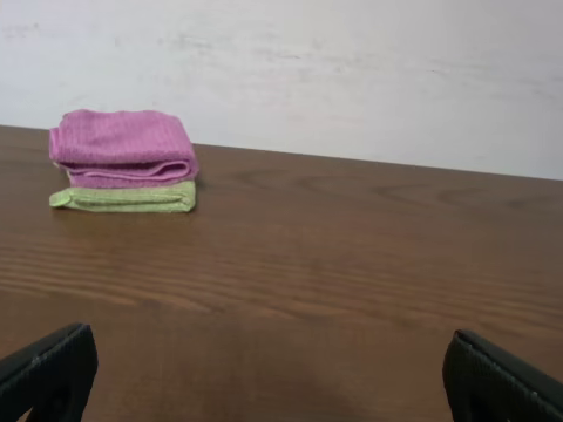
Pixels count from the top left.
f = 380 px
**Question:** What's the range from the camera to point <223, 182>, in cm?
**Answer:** Relative to the camera, point <223, 182> sits at a depth of 51.5 centimeters.

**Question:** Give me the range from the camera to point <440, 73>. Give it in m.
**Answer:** The z-distance from the camera to point <440, 73> is 0.578 meters.

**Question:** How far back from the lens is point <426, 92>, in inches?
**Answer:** Seen from the camera, point <426, 92> lies at a depth of 23.3 inches.

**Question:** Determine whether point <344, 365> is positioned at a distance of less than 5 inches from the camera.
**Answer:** no

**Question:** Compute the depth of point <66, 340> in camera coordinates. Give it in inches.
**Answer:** Along the camera's viewing axis, point <66, 340> is 3.2 inches out.

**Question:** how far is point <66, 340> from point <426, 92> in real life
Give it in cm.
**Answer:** The distance of point <426, 92> from point <66, 340> is about 61.5 centimeters.

